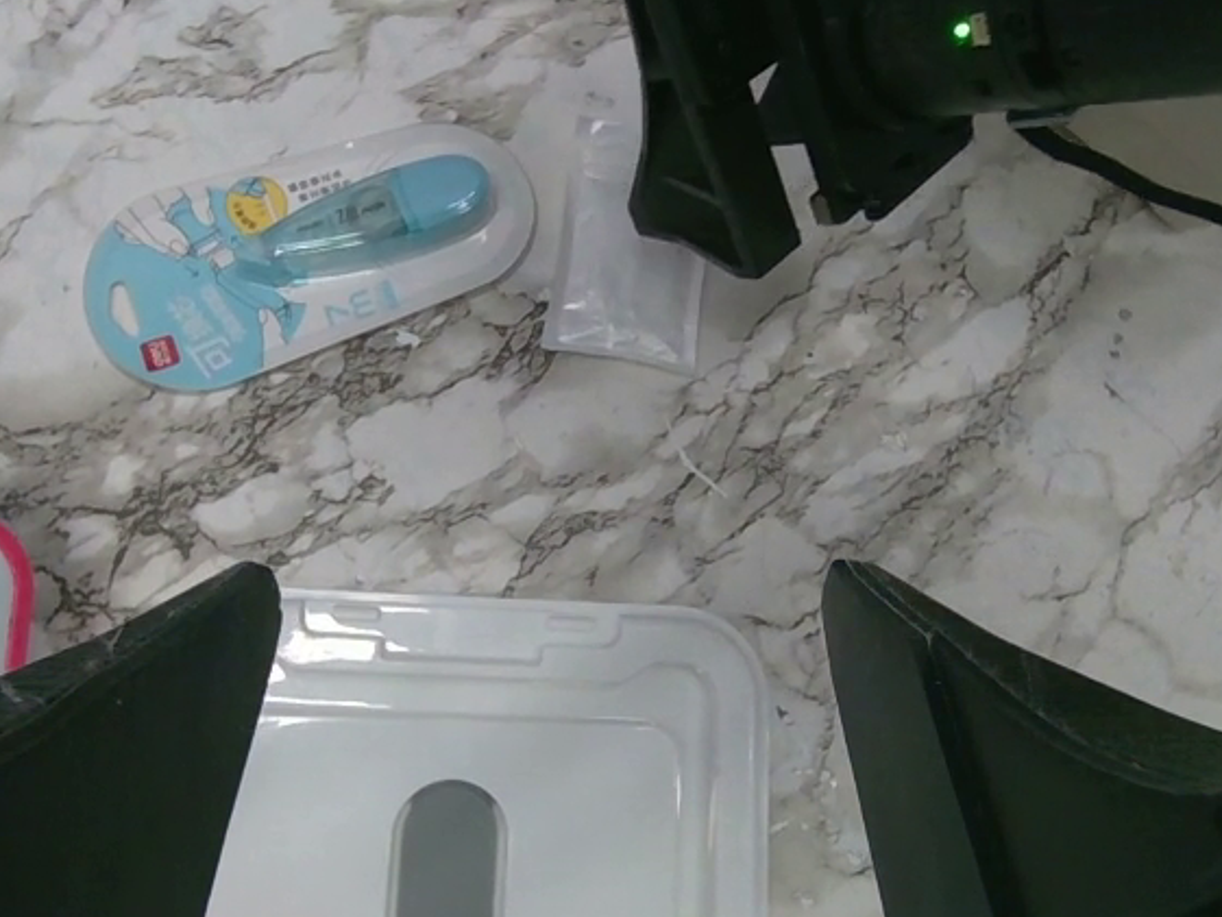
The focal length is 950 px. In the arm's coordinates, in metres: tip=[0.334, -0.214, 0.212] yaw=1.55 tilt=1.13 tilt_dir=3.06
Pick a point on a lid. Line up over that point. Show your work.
Lid: at (499, 811)
Spot straight below the gripper: (512, 650)
Gap right in the image ≈ -0.003 m
Gap up in the image ≈ -0.052 m
Image right, in the arm's axes = (cos(yaw), sin(yaw)) = (cos(1.55), sin(1.55)) = (0.021, 1.000)
Image up, in the arm's axes = (-sin(yaw), cos(yaw)) = (-1.000, 0.021)
Move = gap right × image right + gap up × image up = -0.003 × (0.021, 1.000) + (-0.052) × (-1.000, 0.021) = (0.052, -0.004) m
Target = tip + move = (0.334, -0.214) + (0.052, -0.004) = (0.386, -0.218) m
Length of the move = √(0.052² + (-0.004)²) = 0.052 m
Already lined up (within 0.02 m)? 0.052 ≥ 0.02, so no
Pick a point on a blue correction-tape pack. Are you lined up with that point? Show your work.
Blue correction-tape pack: at (262, 262)
Spot straight below the gripper: (512, 650)
Gap right in the image ≈ -0.093 m
Gap up in the image ≈ 0.137 m
Image right, in the arm's axes = (cos(yaw), sin(yaw)) = (cos(1.55), sin(1.55)) = (0.021, 1.000)
Image up, in the arm's axes = (-sin(yaw), cos(yaw)) = (-1.000, 0.021)
Move = gap right × image right + gap up × image up = -0.093 × (0.021, 1.000) + 0.137 × (-1.000, 0.021) = (-0.139, -0.090) m
Target = tip + move = (0.334, -0.214) + (-0.139, -0.090) = (0.195, -0.304) m
Length of the move = √((-0.139)² + (-0.090)²) = 0.166 m
Lined up (within 0.02 m)? 0.166 ≥ 0.02, so no
